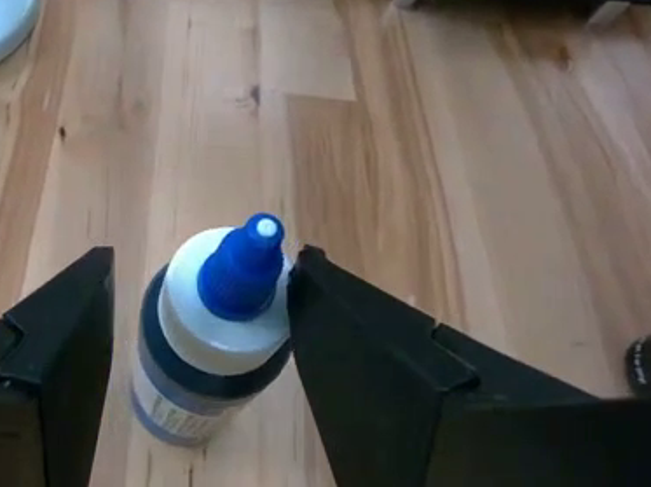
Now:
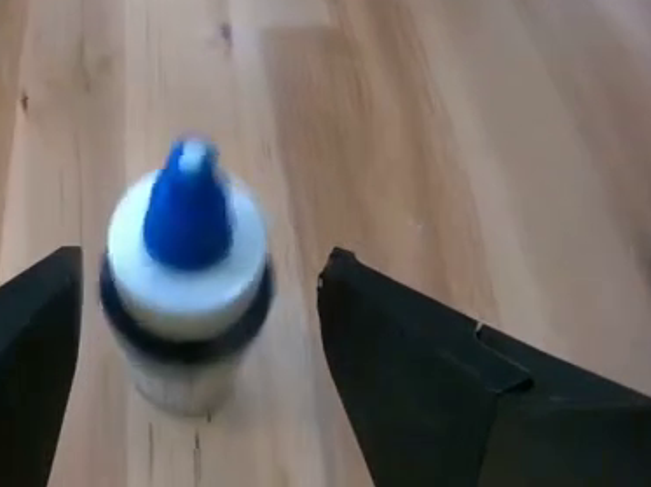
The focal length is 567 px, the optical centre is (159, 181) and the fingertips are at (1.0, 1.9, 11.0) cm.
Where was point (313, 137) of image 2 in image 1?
[325, 200]
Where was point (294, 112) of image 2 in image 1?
[310, 174]
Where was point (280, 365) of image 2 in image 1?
[273, 408]
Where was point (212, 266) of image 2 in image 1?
[250, 316]
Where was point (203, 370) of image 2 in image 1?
[214, 404]
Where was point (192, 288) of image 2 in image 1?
[231, 334]
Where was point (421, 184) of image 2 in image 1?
[419, 257]
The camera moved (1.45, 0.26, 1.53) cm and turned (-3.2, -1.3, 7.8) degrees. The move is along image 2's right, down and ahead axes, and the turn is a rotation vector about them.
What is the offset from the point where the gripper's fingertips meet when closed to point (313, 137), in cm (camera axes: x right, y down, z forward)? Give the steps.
Match in image 1: (325, 200)
Lens distortion: small
Without the rotation = (325, 200) rotated by (3.2, 1.3, -7.8) degrees = (338, 145)
Parallax in x = 338 - 313 = 25 px
Pixels from centre = 338 - 159 = 179 px
Depth = (focal length × move right - pixels from centre × move ahead) / parallax = (567 × 1.45 - 179 × 1.53) / 25 = (822.15 - 273.87) / 25 = 548.28 / 25 = 21.9 cm
Right of the camera = (x - centre x) × depth / focal length = (313 - 159) × 21.9 / 567 = 5.9 cm
Down from the camera = (y - centre y) × depth / focal length = (137 - 181) × 21.9 / 567 = -1.7 cm
From the fingertips = (right, down, depth) - fingertips = (5.9, -1.7, 21.9) - (1.0, 1.9, 11.0) = (4.9, -3.6, 10.9) cm
Between the fingers? no
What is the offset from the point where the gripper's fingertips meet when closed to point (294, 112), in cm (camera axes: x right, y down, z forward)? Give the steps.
Match in image 1: (310, 174)
Lens distortion: small
Without the rotation = (310, 174) rotated by (3.2, 1.3, -7.8) degrees = (320, 121)
Parallax in x = 320 - 294 = 26 px
Pixels from centre = 320 - 159 = 161 px
Depth = (focal length × move right - pixels from centre × move ahead) / parallax = (567 × 1.45 - 161 × 1.53) / 26 = (822.15 - 246.33) / 26 = 575.82 / 26 = 22.1 cm
Right of the camera = (x - centre x) × depth / focal length = (294 - 159) × 22.1 / 567 = 5.3 cm
Down from the camera = (y - centre y) × depth / focal length = (112 - 181) × 22.1 / 567 = -2.7 cm
From the fingertips = (right, down, depth) - fingertips = (5.3, -2.7, 22.1) - (1.0, 1.9, 11.0) = (4.3, -4.6, 11.1) cm
Between the fingers? no
